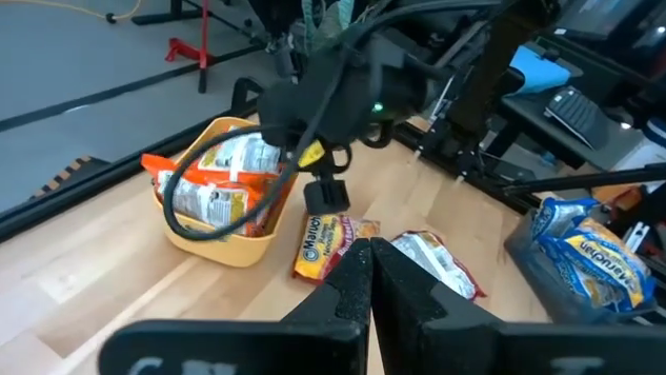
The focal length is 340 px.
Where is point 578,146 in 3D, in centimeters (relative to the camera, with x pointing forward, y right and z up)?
(95.7, 69.9, 11.5)

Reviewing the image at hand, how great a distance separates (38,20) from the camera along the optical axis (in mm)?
2044

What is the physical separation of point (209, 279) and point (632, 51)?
3687 millimetres

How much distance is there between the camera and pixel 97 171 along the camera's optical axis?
1.438ft

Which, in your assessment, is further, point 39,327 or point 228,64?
point 228,64

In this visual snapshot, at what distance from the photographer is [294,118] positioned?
0.289 metres

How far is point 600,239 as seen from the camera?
1.696 feet

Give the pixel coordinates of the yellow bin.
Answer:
(223, 242)

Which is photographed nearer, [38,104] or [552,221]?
[552,221]

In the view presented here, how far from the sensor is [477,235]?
62.7cm

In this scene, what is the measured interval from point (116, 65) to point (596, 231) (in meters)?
2.370

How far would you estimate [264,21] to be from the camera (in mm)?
2724

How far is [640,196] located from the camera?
0.629 metres

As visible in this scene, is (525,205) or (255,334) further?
(525,205)

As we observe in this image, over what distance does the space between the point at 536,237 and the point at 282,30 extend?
8.710 ft

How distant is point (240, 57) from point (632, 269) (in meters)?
2.624

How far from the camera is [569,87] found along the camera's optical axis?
1237 millimetres

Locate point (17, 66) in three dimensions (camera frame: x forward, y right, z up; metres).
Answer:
(1.708, -1.580, 0.603)
